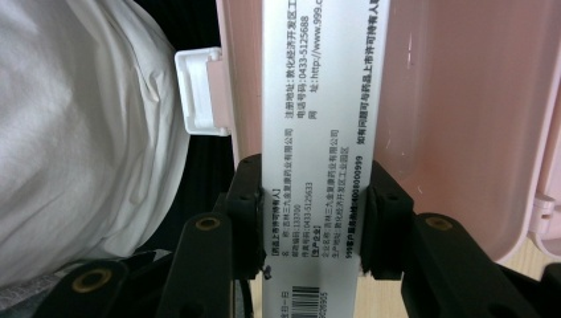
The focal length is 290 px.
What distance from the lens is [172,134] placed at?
339mm

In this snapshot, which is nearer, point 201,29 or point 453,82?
point 453,82

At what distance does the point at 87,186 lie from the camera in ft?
0.840

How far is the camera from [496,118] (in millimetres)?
172

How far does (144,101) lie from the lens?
0.299 meters

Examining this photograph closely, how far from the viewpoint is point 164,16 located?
316 mm

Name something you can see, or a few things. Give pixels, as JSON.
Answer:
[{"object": "medicine carton", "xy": [314, 133]}]

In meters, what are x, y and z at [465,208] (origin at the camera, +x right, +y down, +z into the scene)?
(0.127, 0.034, 0.197)

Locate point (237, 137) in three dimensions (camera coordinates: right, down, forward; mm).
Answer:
(-21, -11, 146)

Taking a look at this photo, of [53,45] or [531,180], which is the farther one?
[53,45]

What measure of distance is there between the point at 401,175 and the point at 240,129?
0.196 metres

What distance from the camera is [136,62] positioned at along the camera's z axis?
0.950 feet

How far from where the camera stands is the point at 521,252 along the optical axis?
305 mm

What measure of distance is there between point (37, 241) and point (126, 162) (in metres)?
0.098

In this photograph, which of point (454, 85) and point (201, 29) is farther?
point (201, 29)

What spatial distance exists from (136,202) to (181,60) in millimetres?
229

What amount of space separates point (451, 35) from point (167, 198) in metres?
0.341

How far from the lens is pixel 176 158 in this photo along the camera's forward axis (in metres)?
0.354
